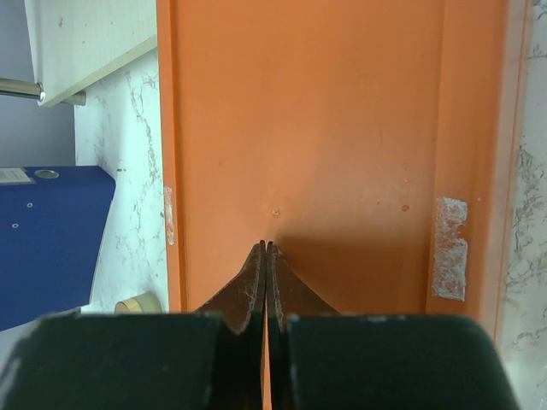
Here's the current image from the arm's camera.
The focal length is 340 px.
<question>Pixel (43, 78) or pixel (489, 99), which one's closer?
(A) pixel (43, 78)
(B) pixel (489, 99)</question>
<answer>(B)</answer>
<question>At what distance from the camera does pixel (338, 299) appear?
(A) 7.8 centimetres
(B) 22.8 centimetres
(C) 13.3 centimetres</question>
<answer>(C)</answer>
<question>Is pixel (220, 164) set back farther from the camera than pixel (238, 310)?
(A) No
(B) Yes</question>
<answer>(B)</answer>
